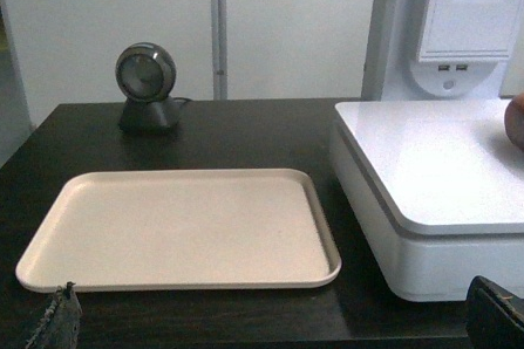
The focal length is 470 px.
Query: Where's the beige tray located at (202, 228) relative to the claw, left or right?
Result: Left
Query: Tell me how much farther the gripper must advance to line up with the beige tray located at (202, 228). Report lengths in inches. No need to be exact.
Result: 14 in
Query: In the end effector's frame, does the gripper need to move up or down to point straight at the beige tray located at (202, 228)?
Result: Down
